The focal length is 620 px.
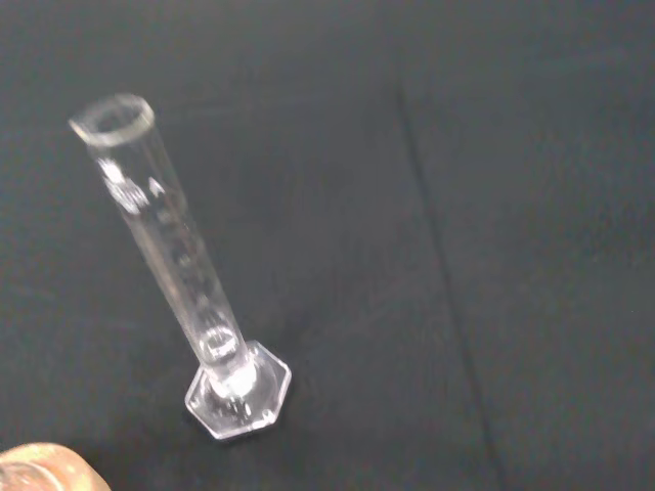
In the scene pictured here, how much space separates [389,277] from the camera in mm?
419

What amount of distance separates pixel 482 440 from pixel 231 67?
45.3cm

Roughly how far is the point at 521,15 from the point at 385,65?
0.508 feet

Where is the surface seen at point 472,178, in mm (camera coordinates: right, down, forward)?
(108, -52, 477)

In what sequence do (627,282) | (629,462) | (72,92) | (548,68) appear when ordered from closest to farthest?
(629,462) → (627,282) → (548,68) → (72,92)

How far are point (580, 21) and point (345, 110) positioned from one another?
10.03 inches

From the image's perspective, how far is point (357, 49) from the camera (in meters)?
0.63

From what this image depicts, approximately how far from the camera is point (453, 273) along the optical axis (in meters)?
0.41

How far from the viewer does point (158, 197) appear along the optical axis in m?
0.25

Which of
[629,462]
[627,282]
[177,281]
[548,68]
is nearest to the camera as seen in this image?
[177,281]

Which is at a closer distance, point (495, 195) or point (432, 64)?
point (495, 195)

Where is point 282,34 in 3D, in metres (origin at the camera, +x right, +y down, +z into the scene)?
(-0.050, -0.227, 0.670)

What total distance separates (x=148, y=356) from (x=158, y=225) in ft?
0.55

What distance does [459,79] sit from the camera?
571 millimetres

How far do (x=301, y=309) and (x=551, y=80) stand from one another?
31.7 centimetres

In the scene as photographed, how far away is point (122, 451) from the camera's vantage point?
1.167ft

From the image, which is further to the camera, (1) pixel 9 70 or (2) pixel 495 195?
(1) pixel 9 70

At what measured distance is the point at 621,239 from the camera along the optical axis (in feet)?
1.37

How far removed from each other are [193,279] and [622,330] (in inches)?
9.84

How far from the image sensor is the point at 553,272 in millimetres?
405

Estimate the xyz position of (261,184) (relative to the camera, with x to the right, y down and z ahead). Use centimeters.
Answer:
(-5.5, -5.0, 50.3)

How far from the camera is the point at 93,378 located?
0.39 metres

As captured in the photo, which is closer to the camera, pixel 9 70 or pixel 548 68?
pixel 548 68
